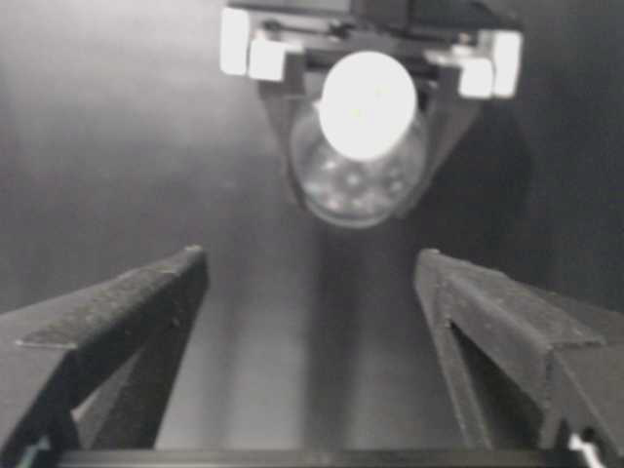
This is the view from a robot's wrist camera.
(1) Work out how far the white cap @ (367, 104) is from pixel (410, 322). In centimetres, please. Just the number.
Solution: 21.5
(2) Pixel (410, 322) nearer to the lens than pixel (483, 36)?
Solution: no
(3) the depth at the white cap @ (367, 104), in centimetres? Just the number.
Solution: 22.9
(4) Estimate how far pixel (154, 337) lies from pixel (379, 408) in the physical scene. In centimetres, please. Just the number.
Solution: 30.6
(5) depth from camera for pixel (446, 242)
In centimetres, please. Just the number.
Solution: 41.5
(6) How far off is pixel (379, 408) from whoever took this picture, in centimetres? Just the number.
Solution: 40.9
